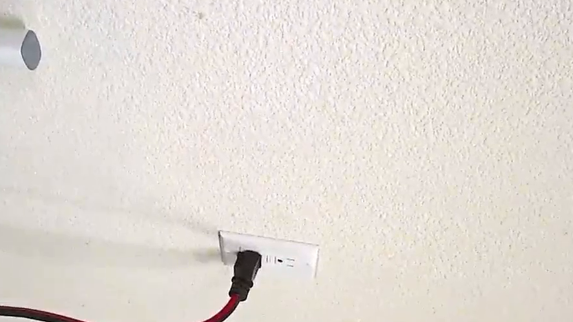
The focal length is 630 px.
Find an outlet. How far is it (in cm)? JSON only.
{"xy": [268, 257], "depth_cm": 73.2}
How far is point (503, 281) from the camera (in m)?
0.68
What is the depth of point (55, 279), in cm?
88.1
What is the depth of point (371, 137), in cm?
53.6
